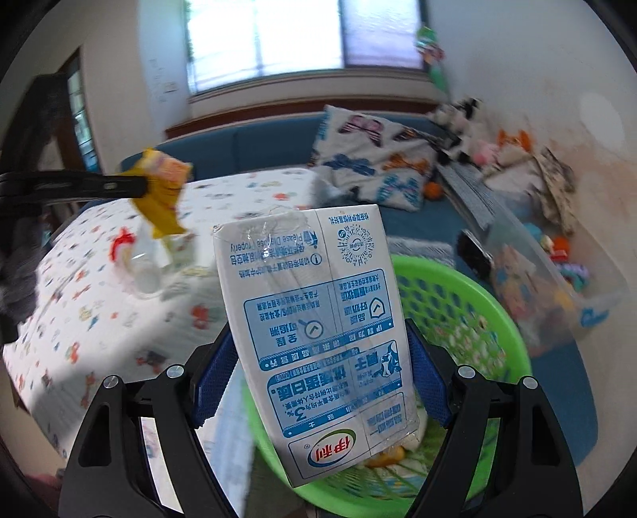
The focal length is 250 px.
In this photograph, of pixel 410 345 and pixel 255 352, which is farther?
pixel 410 345

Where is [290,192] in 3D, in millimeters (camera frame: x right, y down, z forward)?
(-60, -128, 474)

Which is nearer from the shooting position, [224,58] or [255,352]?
[255,352]

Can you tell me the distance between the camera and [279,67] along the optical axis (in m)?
1.55

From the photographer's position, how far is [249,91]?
63.40 inches

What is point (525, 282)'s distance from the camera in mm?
428

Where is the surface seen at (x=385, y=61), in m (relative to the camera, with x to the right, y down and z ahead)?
(0.521, -1.563, 1.447)

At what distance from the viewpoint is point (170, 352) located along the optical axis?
0.21 meters

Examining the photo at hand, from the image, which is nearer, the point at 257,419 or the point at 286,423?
the point at 286,423

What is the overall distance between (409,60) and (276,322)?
2.21m

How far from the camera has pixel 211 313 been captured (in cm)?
25.1

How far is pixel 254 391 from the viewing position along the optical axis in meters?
0.07

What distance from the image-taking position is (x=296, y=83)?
1.56 metres

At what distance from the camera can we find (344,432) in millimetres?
83

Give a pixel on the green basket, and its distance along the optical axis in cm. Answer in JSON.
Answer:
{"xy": [498, 315], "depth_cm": 20.5}

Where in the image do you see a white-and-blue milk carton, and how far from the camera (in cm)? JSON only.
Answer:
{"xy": [315, 339], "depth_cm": 8.6}

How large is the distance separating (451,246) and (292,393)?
0.83 m

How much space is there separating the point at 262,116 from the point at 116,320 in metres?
1.53

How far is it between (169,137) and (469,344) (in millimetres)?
2105
